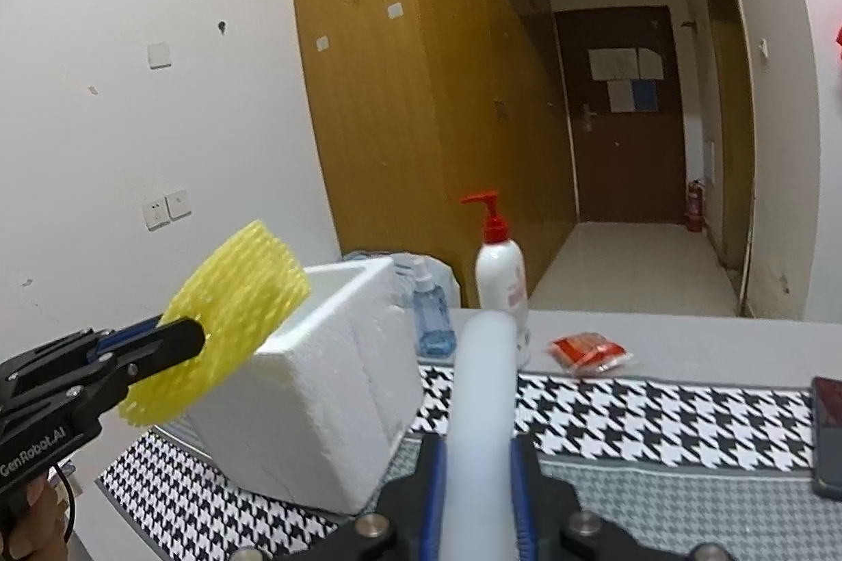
At a 30mm opening, is the small red packet too wide for the gripper fingers? True or false?
True
Toward the wooden wardrobe seen at <424, 8>, how far does the small red packet seen at <587, 354> need to go in each camera direction: left/right, up/down, forward/back? Roughly is fine.
Left by 310mm / up by 1213mm / forward by 727mm
Camera directions only: what left/right, up/down and forward/back move takes the small red packet seen at <587, 354> to the white foam stick seen at <477, 552>? Roughly is fine.
Left by 120mm / down by 40mm / back by 339mm
